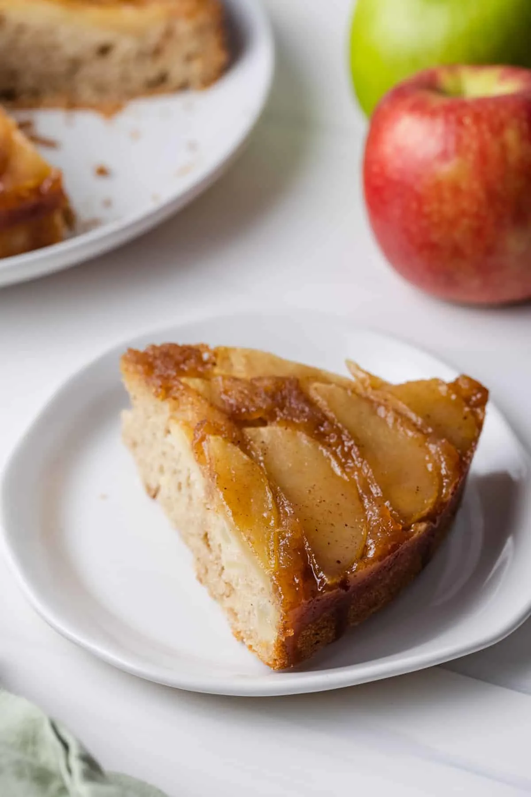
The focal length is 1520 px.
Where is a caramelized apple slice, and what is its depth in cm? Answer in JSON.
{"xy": [315, 495], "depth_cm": 47.0}
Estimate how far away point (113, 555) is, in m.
0.513
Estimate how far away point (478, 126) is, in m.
0.571
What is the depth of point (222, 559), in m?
0.483
